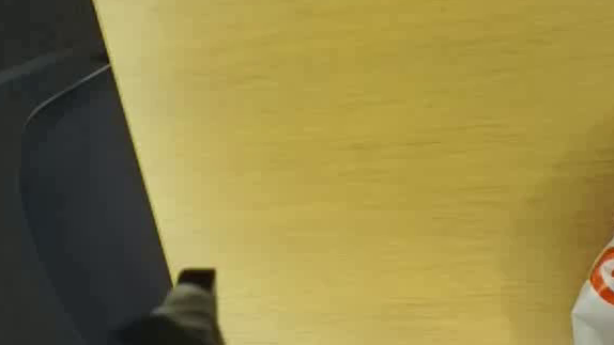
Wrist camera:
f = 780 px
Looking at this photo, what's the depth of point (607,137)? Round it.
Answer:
19 in
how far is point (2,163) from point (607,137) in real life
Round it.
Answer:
57 in
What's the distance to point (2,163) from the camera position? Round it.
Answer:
65 in
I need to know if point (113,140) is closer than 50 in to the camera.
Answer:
Yes
